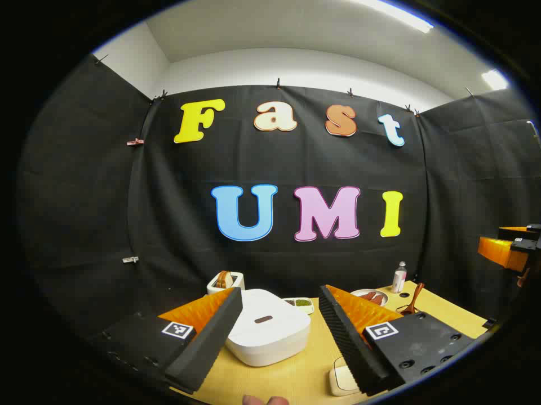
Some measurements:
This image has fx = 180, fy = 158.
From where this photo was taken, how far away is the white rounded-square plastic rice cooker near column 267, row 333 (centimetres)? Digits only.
32.1
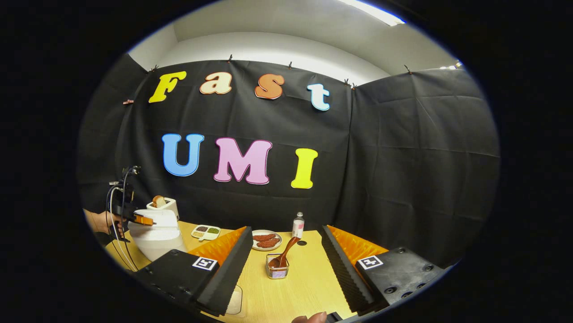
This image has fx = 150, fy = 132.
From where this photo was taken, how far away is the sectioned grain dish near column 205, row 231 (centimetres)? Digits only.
64.5
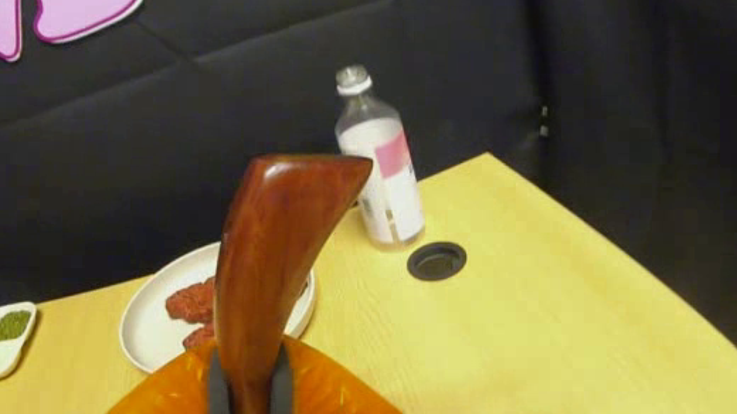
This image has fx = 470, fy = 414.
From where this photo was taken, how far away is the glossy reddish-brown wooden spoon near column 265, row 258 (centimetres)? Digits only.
10.4
